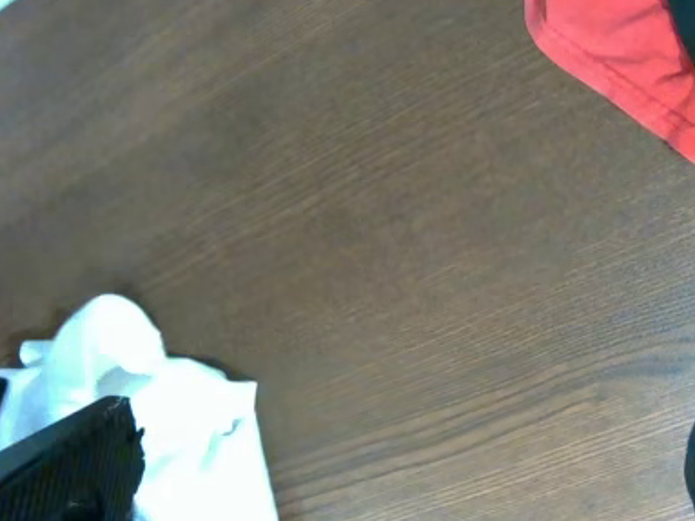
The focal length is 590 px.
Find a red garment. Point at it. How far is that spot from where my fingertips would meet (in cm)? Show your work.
Where the fingertips would meet: pixel (412, 430), depth ≈ 9.5 cm
Red garment: pixel (619, 24), depth ≈ 32.8 cm
Forward = object depth - fingertip depth = 32.8 - 9.5 = 23.3 cm
Right of the fingertips ≈ 11.5 cm
Down from the fingertips ≈ -14.1 cm
Distance = √(forward² + right² + down²) = √(23.3² + 11.5² + (-14.1)²) = 29.6 cm
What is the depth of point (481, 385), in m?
0.352
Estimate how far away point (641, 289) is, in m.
0.329
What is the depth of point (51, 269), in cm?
43.4
